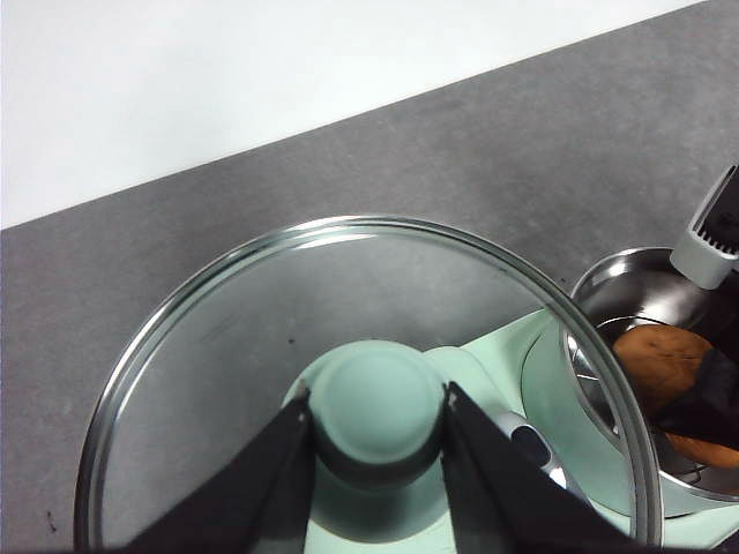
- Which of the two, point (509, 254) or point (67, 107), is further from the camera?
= point (67, 107)
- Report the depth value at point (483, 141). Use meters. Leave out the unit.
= 0.590
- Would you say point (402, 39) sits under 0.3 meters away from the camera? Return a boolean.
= False
